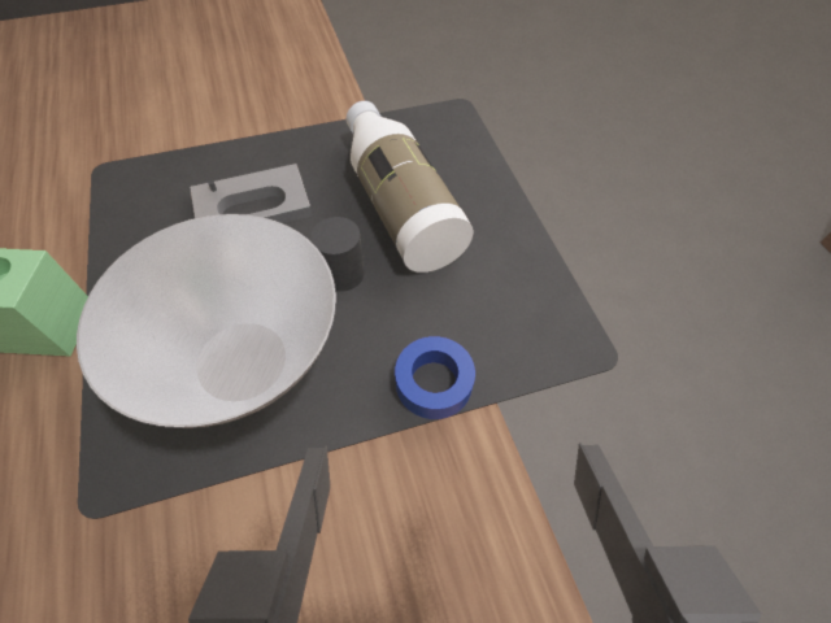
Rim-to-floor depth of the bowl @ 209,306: 7.1 centimetres
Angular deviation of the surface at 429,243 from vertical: 0°
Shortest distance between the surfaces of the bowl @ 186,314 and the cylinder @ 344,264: 2.0 centimetres
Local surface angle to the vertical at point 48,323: 0°
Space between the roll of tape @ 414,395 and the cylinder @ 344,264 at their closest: 7.5 centimetres
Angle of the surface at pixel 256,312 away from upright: 38°
